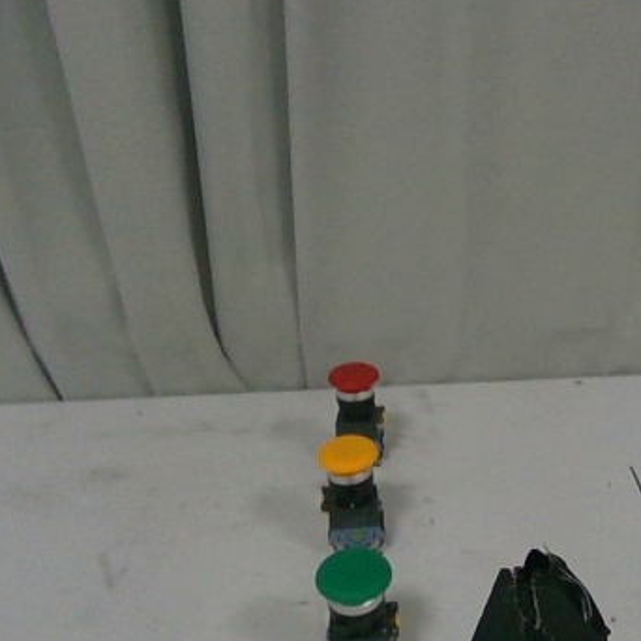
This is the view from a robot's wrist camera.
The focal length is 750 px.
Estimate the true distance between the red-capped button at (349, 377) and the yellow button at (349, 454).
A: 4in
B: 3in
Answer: A: 4in
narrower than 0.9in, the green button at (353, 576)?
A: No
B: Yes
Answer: A: No
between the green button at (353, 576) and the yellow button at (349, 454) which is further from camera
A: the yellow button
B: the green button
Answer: A: the yellow button
